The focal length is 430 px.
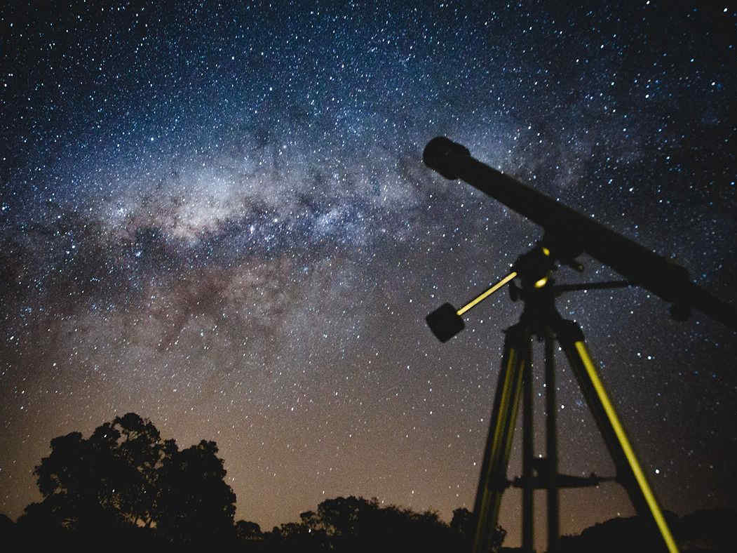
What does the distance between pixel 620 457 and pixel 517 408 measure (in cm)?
53

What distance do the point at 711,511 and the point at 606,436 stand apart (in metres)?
16.6

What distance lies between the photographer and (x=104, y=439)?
1829 centimetres

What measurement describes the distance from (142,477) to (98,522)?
216 centimetres

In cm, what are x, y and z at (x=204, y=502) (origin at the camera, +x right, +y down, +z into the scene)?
(-741, 1022, 1911)

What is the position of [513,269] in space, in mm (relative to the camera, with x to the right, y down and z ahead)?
(789, -41, 2319)

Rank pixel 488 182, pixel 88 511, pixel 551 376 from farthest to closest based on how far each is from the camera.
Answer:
pixel 88 511, pixel 488 182, pixel 551 376

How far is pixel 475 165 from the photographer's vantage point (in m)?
2.81

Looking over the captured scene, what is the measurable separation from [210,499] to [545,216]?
21.6 metres

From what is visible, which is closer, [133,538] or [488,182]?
[488,182]

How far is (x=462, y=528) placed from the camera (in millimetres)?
27775

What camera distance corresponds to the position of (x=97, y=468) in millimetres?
17926

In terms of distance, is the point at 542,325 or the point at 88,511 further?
the point at 88,511

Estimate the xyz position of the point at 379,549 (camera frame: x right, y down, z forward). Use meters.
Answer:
(0.31, 7.72, 12.07)

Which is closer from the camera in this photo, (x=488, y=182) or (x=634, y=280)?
(x=634, y=280)

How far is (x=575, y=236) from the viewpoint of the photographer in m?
2.21

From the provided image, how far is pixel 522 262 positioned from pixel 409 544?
15.0 meters

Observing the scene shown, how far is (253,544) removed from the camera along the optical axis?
10703mm

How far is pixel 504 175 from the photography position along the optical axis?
267 cm

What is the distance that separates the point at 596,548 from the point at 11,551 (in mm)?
10949

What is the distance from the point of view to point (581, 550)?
954cm

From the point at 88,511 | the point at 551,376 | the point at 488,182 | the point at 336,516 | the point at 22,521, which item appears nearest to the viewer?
the point at 551,376

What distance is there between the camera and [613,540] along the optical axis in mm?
9973
